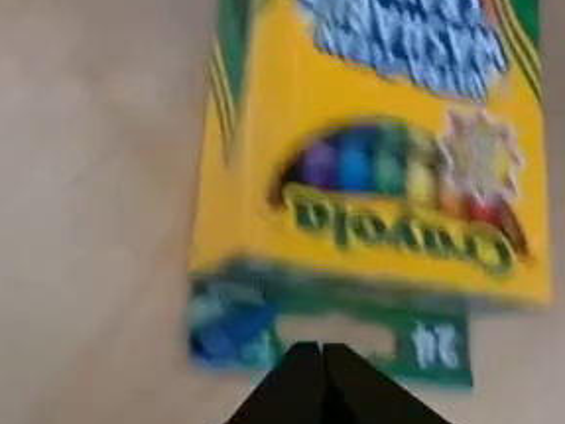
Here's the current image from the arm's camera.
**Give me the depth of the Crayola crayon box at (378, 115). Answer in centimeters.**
12.7 cm

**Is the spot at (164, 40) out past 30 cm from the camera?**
no

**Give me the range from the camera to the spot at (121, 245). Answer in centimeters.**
12.9 cm

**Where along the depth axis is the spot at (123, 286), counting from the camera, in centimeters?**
12.7 cm

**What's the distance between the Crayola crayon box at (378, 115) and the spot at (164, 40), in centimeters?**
5.2 cm

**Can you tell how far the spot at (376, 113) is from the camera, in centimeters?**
12.7 cm

